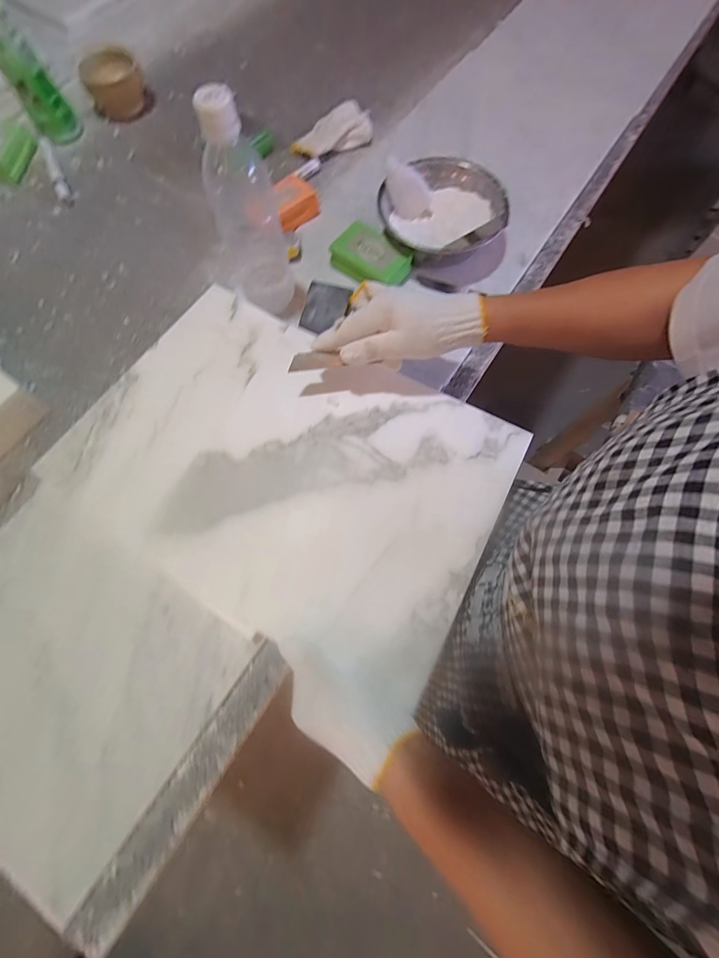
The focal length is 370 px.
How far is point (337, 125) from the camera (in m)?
0.567
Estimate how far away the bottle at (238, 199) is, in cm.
39.3
